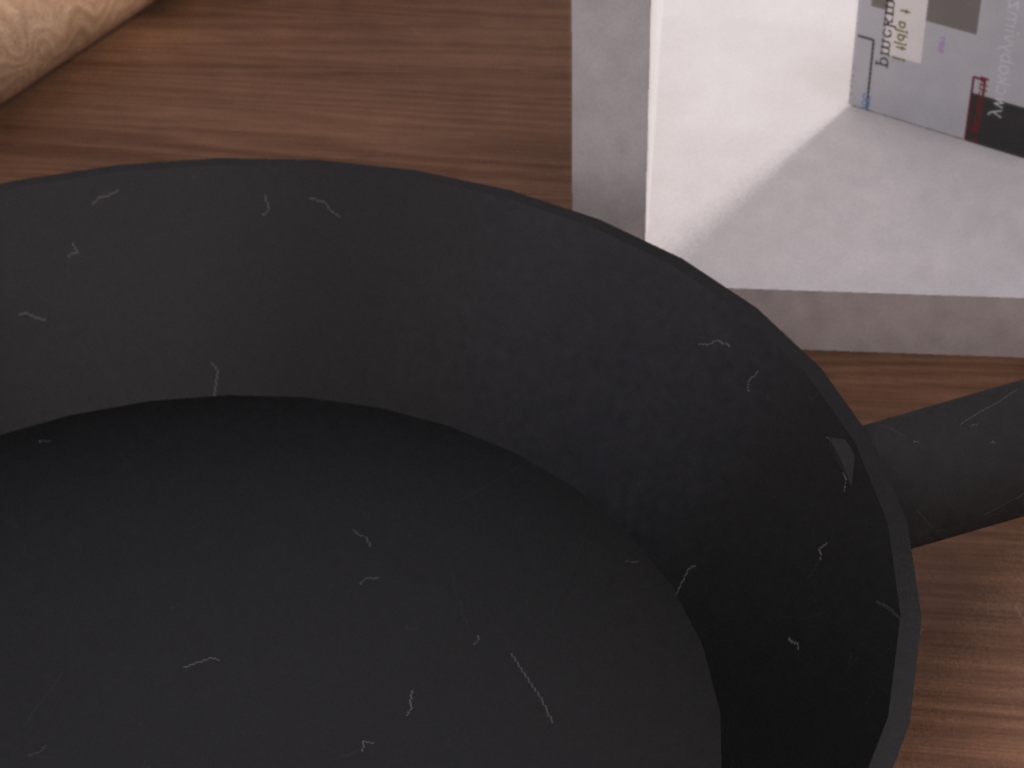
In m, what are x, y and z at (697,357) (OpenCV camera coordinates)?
(0.034, -0.005, 0.338)

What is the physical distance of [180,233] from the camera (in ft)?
1.25

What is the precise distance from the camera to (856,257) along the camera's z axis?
0.40 metres

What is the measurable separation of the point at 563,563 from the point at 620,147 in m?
0.09

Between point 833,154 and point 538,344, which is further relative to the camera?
point 833,154

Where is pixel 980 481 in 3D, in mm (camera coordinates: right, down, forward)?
(75, 16, 297)

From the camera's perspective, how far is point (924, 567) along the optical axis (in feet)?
1.12

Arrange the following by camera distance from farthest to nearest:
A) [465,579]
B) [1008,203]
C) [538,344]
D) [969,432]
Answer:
[1008,203], [538,344], [465,579], [969,432]

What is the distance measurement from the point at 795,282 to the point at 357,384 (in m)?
0.10

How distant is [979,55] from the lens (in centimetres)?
42.6

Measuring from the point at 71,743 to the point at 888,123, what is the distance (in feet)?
0.82

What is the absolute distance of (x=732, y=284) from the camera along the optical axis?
39.3 cm

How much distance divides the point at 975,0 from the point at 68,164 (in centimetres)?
22.7

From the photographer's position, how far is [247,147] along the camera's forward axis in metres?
0.48

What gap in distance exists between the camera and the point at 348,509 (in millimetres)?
353

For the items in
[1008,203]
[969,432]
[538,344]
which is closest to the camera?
[969,432]

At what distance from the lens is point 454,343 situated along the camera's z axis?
37.2cm

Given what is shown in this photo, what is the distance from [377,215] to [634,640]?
0.11 metres

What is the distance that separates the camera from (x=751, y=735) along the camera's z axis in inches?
11.60

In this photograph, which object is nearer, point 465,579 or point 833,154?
point 465,579

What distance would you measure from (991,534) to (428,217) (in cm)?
12.6

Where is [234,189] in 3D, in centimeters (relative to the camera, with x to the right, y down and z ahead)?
(-5.7, -4.0, 37.9)

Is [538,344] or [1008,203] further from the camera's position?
[1008,203]
